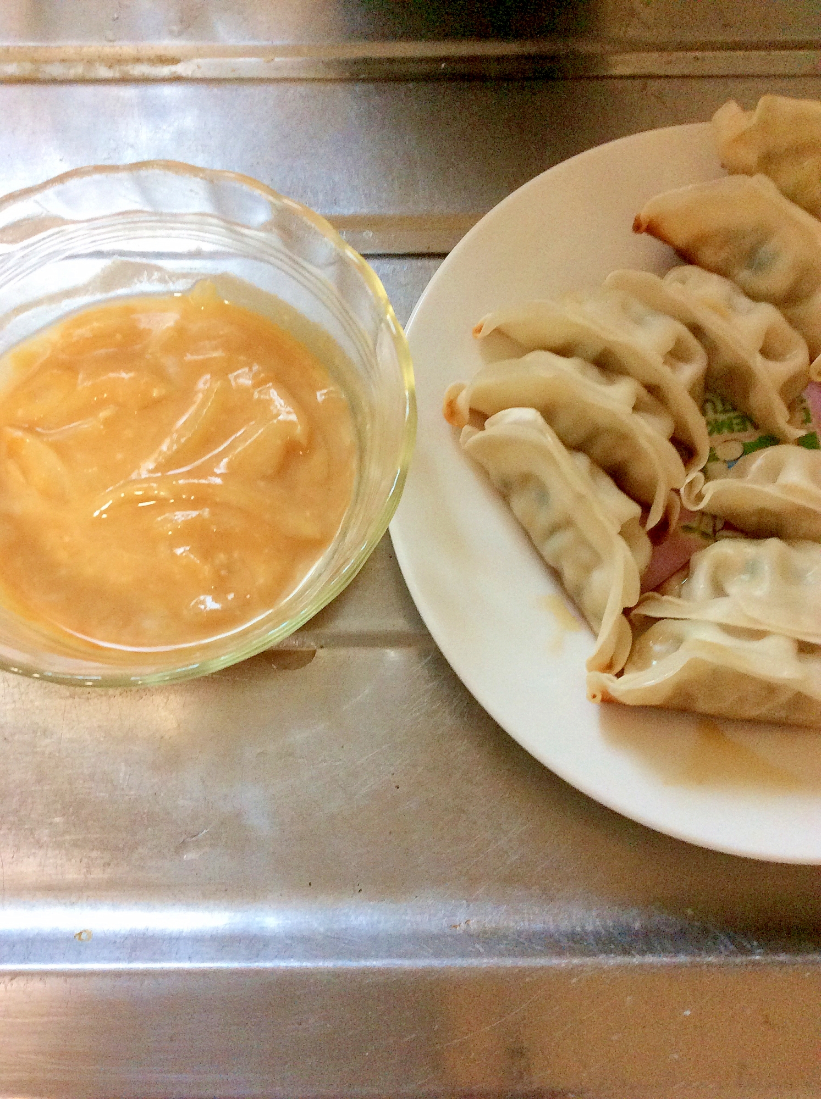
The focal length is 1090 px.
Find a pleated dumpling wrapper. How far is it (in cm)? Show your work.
Position in the image: (569, 520)
Edges: (503, 412), (628, 649)
Apparent size = √((628 - 503)² + (649 - 412)²) = 268 px
Real size ≈ 7.7 cm
Depth = focal length · real size / apparent size = 1090 · 7.7 / 268 = 31.3 cm
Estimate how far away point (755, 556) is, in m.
0.315
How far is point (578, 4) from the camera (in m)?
0.401
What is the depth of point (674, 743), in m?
0.292
